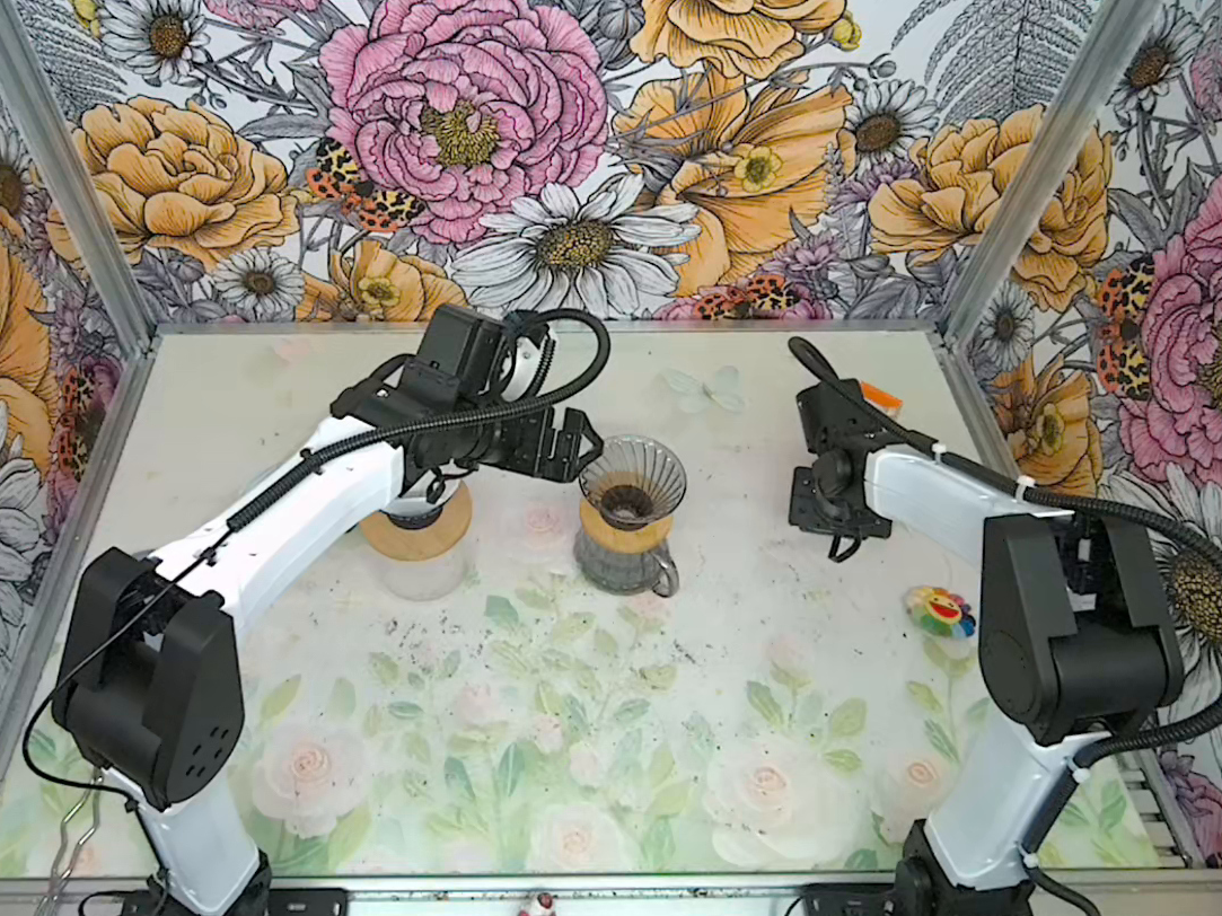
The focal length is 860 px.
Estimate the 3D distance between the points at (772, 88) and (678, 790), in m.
0.778
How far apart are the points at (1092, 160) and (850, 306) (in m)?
0.351
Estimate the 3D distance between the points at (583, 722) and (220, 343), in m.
0.742
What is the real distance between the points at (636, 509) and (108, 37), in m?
0.778
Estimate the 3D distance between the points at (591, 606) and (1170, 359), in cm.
65.3
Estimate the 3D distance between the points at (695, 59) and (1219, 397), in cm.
62.9
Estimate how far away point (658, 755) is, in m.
0.859
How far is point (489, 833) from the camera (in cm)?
81.1
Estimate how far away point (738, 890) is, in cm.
78.8
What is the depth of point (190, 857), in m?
0.574
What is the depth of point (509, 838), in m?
0.810
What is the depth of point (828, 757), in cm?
86.0
